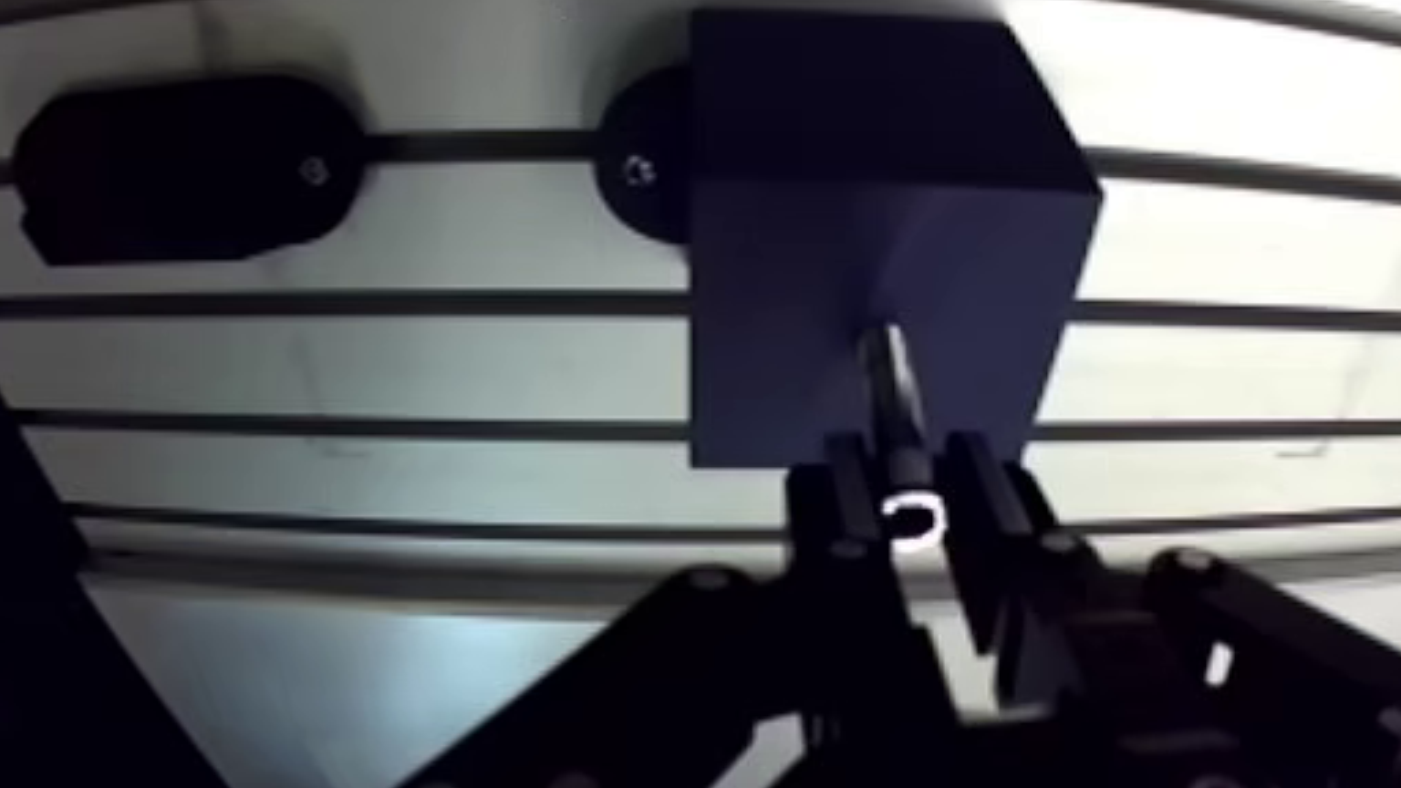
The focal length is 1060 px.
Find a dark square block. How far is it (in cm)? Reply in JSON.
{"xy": [868, 203], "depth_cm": 18.1}
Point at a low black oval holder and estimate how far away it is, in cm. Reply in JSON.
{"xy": [179, 171], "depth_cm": 23.2}
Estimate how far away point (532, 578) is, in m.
0.368
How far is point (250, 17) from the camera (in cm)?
22.3
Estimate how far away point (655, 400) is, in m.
0.311
